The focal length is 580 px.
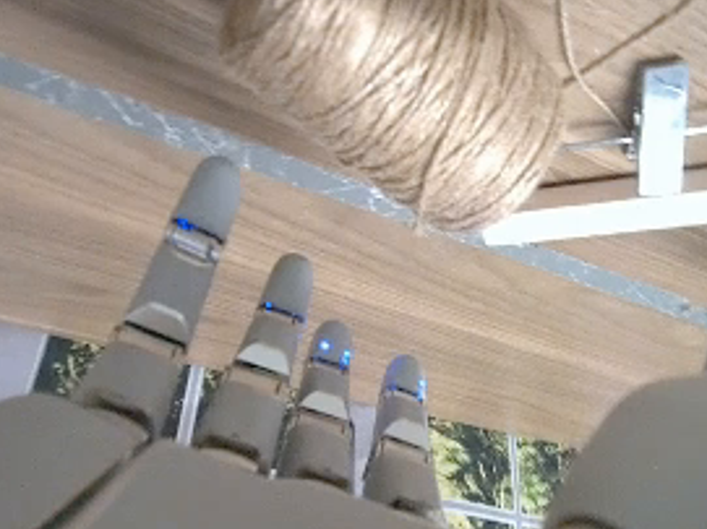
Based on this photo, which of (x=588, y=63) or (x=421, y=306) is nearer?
(x=588, y=63)

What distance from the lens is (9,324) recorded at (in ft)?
1.520

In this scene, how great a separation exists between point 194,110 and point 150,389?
0.206m

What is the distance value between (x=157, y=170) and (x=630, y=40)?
224 mm

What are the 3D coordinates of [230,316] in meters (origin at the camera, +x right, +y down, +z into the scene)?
(-0.088, 0.037, 0.428)

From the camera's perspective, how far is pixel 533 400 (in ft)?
1.723

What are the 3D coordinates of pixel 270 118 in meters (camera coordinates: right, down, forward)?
(-0.036, -0.059, 0.276)

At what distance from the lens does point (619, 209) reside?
0.284 metres

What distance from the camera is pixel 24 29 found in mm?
251

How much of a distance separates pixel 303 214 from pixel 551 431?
39.8 cm

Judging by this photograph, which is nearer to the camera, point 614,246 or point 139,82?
point 139,82

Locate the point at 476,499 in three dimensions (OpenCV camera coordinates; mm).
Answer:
(123, 216, 547)

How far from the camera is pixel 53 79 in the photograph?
270mm

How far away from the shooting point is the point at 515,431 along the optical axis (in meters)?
0.593

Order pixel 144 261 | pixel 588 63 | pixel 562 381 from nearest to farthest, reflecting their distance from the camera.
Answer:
pixel 588 63, pixel 144 261, pixel 562 381

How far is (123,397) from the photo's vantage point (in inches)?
3.45

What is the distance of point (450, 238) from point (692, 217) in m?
0.125

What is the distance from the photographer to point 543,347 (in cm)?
43.7

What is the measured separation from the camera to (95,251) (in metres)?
0.374

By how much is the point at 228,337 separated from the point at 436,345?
0.163 meters

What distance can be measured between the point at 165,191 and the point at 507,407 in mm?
372

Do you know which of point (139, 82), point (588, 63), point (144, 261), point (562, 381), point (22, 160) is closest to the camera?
point (588, 63)

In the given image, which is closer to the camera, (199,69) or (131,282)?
(199,69)
